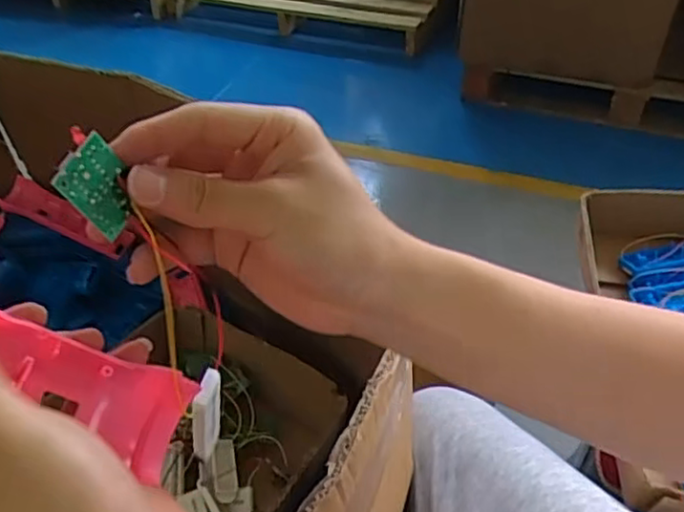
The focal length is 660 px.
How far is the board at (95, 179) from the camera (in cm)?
25.2
